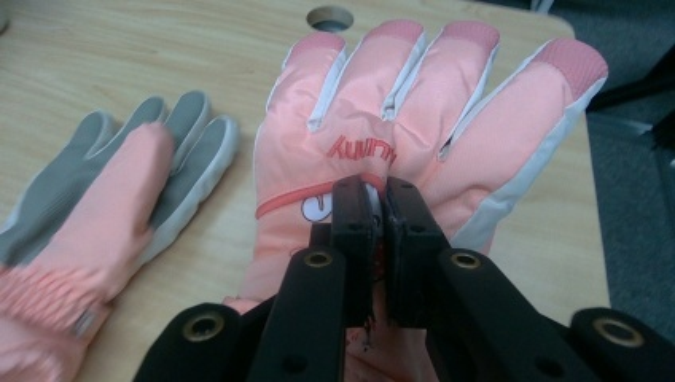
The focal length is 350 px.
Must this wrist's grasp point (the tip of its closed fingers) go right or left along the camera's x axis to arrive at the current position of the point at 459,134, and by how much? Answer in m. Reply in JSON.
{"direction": "right", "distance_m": 0.034}

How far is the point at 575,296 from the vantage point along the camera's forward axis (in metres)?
0.21

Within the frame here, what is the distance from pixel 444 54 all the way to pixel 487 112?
0.04 metres

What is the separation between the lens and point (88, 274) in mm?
176

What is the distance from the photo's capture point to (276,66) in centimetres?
32.0

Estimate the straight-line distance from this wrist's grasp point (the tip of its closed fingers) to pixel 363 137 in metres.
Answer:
0.03

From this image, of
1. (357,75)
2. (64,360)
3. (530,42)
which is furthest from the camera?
(530,42)

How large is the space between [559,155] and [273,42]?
0.27 meters

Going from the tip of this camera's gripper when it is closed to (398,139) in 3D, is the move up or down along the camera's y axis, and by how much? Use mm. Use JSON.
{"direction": "up", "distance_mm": 25}

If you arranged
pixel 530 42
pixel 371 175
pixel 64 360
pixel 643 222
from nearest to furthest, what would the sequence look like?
pixel 371 175 < pixel 64 360 < pixel 530 42 < pixel 643 222

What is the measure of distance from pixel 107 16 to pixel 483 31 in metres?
0.38

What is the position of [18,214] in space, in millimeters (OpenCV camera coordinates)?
(-188, 14, 203)

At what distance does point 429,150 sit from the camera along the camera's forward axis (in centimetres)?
12.2

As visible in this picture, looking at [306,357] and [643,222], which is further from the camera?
[643,222]

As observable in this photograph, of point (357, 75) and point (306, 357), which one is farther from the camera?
point (357, 75)

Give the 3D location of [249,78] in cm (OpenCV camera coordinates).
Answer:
(-7.8, -10.0, 30.9)

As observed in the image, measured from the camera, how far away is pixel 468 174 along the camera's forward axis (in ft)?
0.37

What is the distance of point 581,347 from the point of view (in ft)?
0.18

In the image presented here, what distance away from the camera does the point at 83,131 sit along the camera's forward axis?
0.809 ft

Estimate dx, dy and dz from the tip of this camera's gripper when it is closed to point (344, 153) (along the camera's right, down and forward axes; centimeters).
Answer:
(-0.6, -1.9, 0.6)

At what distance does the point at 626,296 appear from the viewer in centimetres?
81.9

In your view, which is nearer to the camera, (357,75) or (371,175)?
(371,175)

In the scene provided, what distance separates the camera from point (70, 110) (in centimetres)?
28.3

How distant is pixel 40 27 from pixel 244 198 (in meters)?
0.30

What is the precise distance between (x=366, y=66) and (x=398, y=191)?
0.07 m

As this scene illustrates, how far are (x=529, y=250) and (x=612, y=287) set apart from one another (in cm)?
83.1

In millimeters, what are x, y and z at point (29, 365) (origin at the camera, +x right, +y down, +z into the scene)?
(-136, 77, 153)
